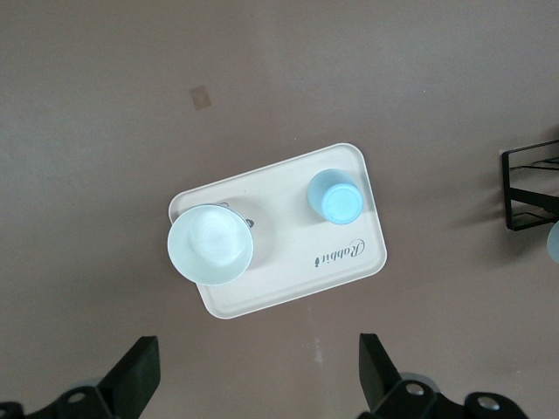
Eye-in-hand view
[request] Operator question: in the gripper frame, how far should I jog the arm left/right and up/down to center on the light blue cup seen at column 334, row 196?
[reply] 7.7 centimetres to the right and 5.9 centimetres up
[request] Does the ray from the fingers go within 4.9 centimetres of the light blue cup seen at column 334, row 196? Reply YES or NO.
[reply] NO
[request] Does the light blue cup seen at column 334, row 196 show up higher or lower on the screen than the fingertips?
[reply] higher
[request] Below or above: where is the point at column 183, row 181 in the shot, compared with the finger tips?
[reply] above
